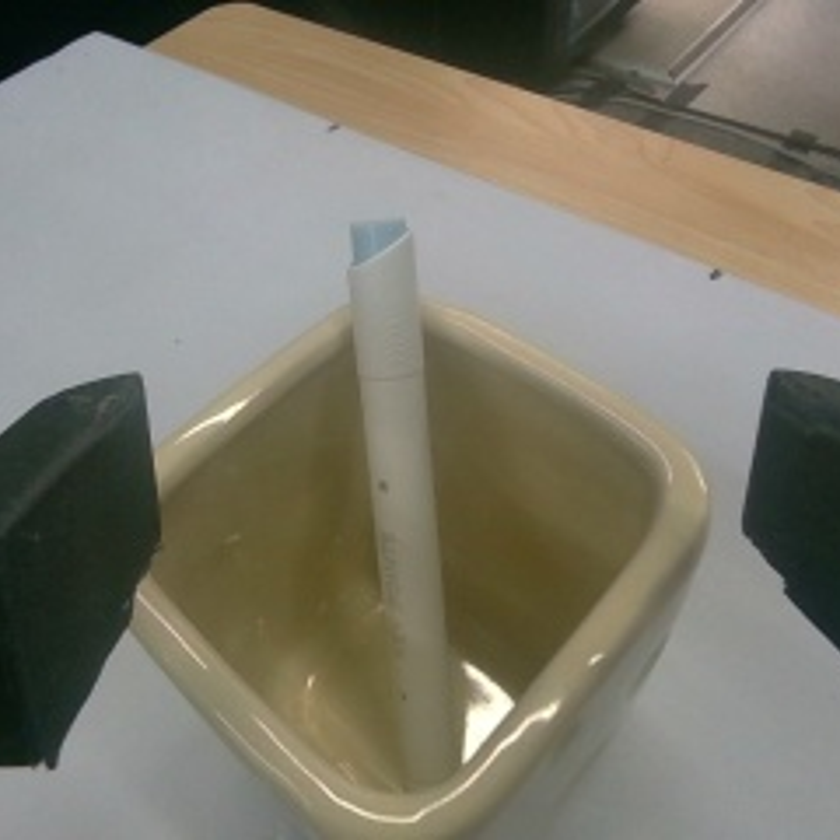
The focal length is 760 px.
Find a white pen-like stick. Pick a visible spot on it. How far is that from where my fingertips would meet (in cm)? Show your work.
Where the fingertips would meet: pixel (457, 478), depth ≈ 11.2 cm
White pen-like stick: pixel (379, 274), depth ≈ 13.3 cm
Ahead = object depth - fingertip depth = 13.3 - 11.2 = 2.1 cm
Right of the fingertips ≈ -1.2 cm
Down from the fingertips ≈ -3.4 cm
Straight-line distance = sqrt(ahead^2 + right^2 + down^2) = sqrt(2.1^2 + (-1.2)^2 + (-3.4)^2) = 4.2 cm
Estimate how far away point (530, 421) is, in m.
0.145
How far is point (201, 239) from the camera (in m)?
0.334
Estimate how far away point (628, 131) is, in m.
0.394
